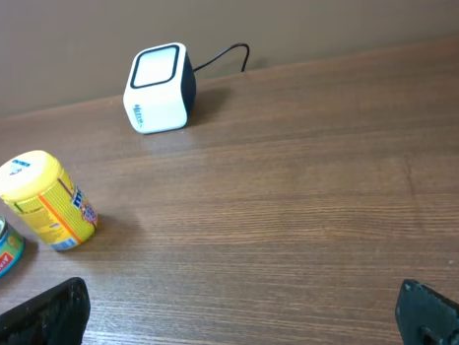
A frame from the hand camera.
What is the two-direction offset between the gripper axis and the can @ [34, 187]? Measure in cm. 18.2 cm left, 5.2 cm down
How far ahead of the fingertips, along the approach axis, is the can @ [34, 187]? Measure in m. 0.174 m
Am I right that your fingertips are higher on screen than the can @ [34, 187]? no
